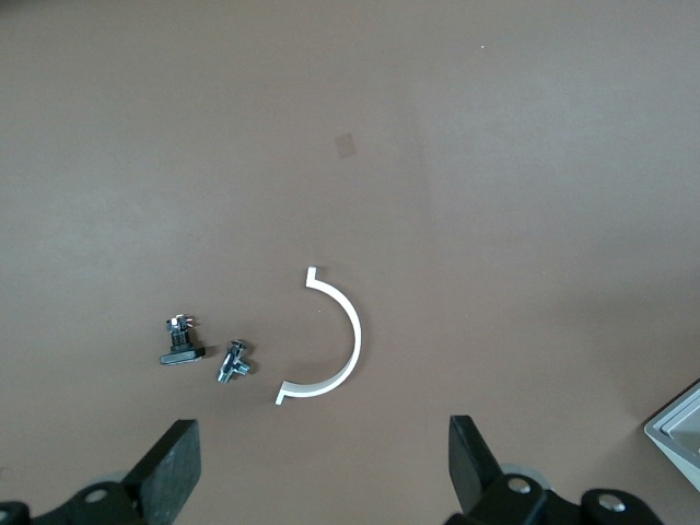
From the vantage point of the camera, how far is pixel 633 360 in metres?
0.58

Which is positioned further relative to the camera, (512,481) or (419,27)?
(419,27)

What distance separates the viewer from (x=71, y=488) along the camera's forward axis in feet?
2.04

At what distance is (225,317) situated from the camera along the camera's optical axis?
0.59m

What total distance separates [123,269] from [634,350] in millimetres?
713

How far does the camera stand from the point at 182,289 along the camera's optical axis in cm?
58.4

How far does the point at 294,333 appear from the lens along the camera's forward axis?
1.923 ft

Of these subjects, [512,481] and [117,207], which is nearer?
[512,481]

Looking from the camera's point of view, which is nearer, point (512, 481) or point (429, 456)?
point (512, 481)

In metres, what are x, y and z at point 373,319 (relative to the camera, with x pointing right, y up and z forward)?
(0.027, -0.072, 0.581)

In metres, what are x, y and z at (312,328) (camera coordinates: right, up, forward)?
(-0.057, -0.085, 0.585)

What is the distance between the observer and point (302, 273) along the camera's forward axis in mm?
577

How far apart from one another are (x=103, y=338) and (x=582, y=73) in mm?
738

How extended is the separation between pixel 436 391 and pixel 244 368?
268mm

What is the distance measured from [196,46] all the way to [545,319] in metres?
0.59

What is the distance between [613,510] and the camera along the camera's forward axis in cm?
9.2

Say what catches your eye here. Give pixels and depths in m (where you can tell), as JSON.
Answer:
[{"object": "white half-ring", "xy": [357, 334]}, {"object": "small screw fitting", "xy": [235, 362], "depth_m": 0.577}]

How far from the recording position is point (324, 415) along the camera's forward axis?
598mm
